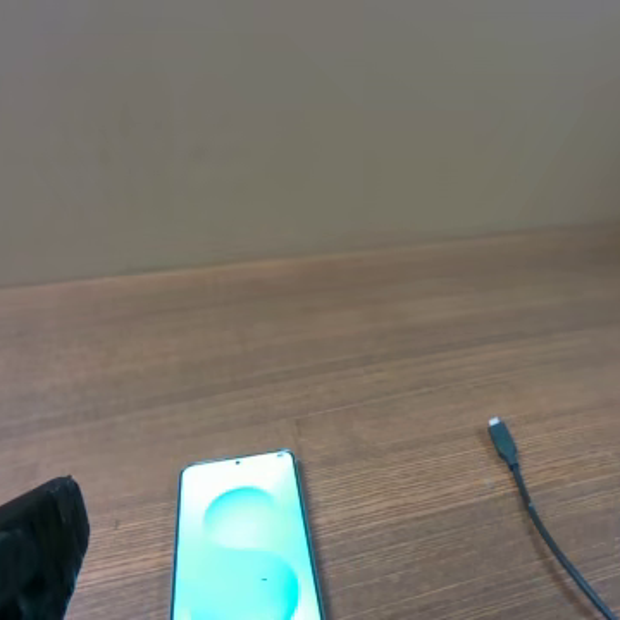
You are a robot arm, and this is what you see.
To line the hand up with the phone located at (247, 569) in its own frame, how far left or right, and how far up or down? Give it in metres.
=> You'd move 0.06 m left and 0.16 m down.
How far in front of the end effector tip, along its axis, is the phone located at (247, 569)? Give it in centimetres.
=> Around 12 cm to go.
